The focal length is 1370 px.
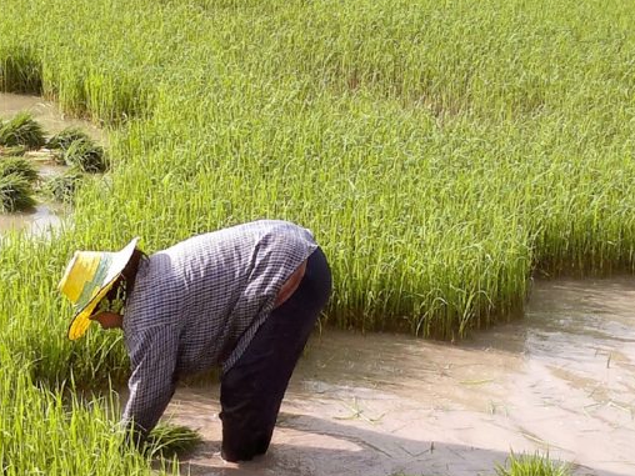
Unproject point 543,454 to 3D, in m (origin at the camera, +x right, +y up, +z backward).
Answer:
(0.64, -0.62, -3.96)

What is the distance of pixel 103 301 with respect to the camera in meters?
3.27

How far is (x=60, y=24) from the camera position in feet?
29.4

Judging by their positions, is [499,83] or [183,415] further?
[499,83]

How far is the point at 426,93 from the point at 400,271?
3.37 metres

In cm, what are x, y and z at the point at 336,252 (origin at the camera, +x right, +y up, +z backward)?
(7, -5, -482)

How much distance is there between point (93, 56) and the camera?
8.15 meters

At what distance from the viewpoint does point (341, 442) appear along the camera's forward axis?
393 centimetres

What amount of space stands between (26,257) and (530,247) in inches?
75.2

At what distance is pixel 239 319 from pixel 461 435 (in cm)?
93

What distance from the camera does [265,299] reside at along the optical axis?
3.40 metres

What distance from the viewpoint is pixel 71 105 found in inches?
314

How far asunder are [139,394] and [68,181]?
130 inches

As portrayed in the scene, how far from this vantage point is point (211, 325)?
338 cm

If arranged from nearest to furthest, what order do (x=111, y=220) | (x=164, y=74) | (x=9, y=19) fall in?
(x=111, y=220)
(x=164, y=74)
(x=9, y=19)

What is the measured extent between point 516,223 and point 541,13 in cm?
517

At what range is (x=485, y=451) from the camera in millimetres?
3922

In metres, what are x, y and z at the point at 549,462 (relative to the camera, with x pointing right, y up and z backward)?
(0.57, -0.56, -3.44)

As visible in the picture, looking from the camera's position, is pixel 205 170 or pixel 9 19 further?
pixel 9 19

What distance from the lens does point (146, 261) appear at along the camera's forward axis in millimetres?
3348

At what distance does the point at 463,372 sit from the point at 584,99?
3.46 meters

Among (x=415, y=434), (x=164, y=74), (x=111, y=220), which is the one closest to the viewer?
(x=415, y=434)

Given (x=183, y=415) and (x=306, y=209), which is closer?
(x=183, y=415)
